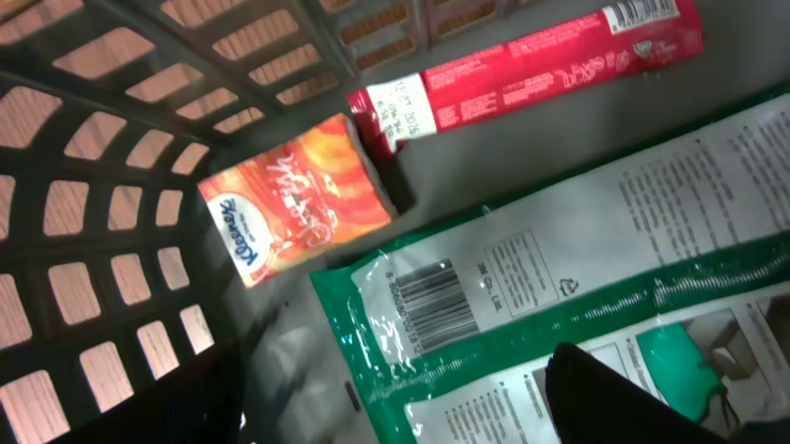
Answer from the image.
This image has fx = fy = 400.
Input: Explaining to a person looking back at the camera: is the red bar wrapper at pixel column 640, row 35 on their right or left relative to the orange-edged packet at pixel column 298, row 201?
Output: left
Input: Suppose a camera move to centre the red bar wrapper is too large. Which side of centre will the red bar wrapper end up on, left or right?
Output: left
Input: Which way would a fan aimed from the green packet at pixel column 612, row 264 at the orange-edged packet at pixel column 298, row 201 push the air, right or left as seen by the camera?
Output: left
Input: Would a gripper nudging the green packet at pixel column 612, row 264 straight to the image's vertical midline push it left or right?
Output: left
